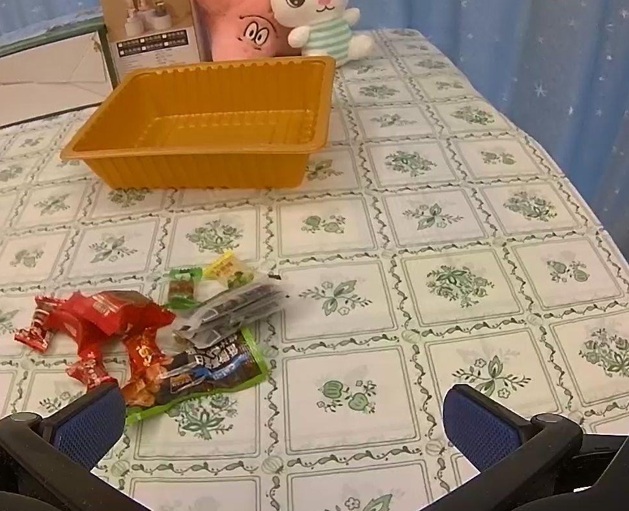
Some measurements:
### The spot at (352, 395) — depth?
308 millimetres

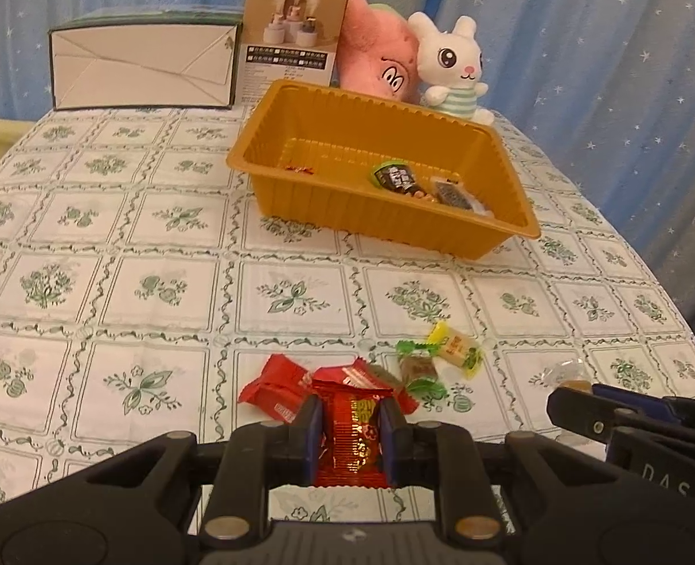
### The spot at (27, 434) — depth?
191 millimetres

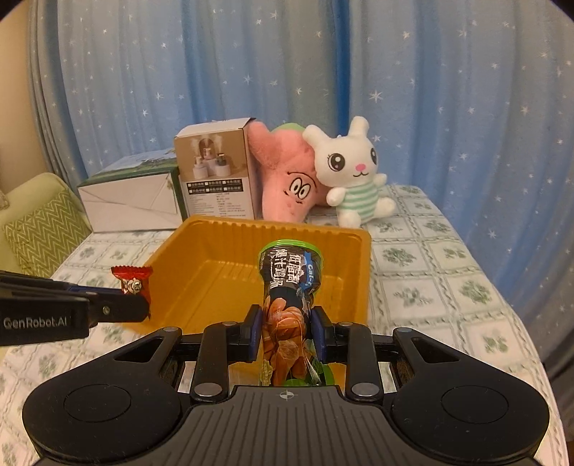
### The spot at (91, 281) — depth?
380 millimetres

